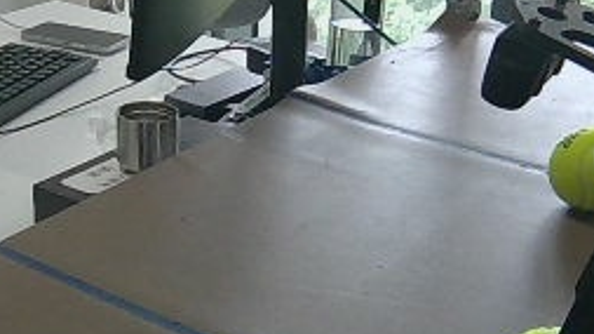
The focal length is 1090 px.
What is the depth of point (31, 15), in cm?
169.8
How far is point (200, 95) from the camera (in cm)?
130.7
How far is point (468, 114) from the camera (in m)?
1.07
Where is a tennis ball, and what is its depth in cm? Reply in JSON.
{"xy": [576, 175], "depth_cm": 84.9}
